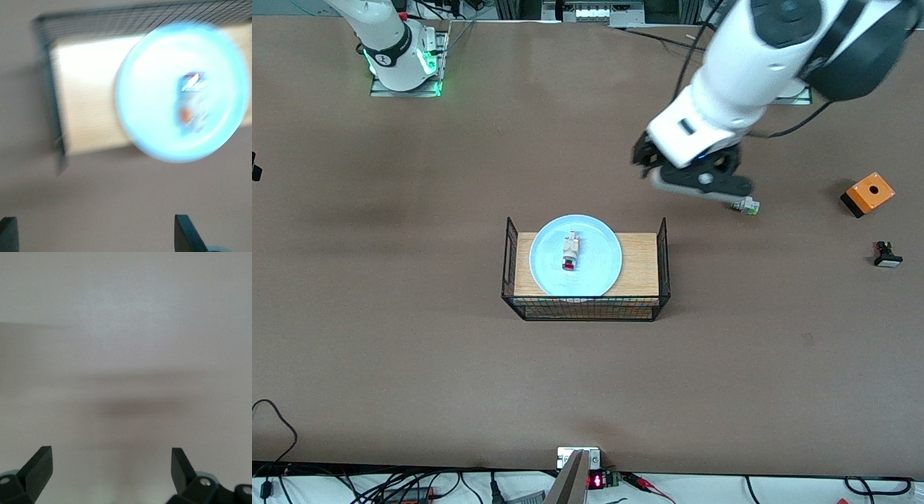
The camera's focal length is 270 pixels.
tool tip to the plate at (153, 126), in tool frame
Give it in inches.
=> 3 right, 1 up, 8 forward
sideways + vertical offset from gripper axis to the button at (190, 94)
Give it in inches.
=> 5 right, 3 up
